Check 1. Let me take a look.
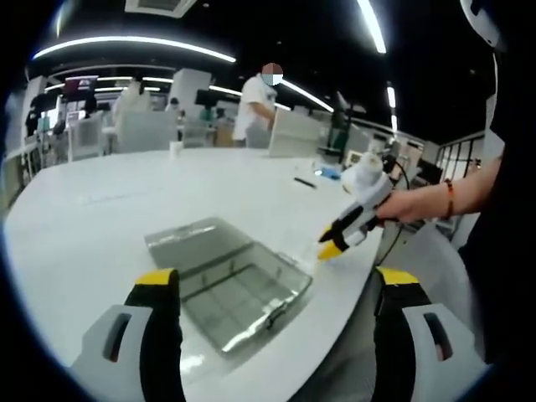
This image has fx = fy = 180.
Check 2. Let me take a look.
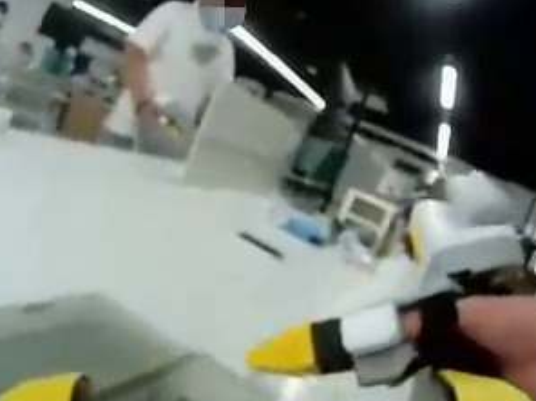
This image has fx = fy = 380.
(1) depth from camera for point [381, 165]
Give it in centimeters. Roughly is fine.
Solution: 590 cm
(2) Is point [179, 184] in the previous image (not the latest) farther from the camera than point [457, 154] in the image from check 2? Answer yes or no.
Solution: no
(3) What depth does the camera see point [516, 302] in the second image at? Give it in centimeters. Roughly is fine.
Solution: 18 cm
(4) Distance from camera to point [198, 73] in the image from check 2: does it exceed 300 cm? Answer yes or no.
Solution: no
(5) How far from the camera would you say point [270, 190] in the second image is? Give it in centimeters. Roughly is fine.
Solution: 177 cm
